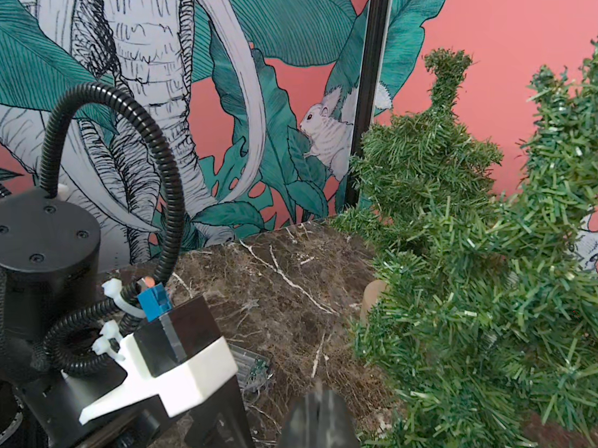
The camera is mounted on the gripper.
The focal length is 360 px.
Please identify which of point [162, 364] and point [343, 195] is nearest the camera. Point [162, 364]
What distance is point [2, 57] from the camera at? Around 21.0 inches
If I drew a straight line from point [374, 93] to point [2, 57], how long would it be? Around 27.9 inches
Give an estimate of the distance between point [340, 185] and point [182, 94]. Around 18.9 inches
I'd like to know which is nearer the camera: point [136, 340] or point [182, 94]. Point [136, 340]
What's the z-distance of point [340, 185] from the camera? Around 39.4 inches
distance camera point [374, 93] Around 34.6 inches
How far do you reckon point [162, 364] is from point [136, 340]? Around 0.7 inches
